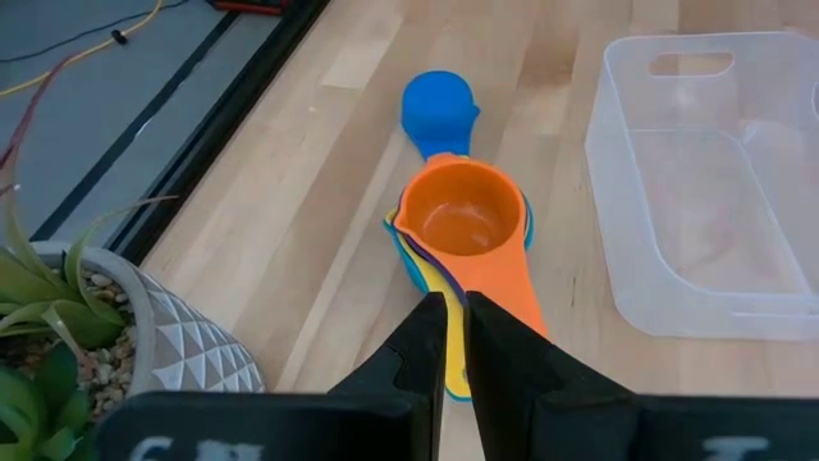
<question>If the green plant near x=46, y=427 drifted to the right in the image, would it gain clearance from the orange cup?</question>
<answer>No.</answer>
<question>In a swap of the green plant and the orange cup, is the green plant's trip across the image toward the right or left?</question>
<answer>Right.</answer>
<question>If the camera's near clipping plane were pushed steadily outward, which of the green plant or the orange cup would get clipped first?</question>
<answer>The green plant.</answer>
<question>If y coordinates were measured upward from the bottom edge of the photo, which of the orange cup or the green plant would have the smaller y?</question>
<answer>The green plant.</answer>
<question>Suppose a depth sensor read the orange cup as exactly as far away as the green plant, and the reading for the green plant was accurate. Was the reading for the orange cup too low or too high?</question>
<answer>Too low.</answer>
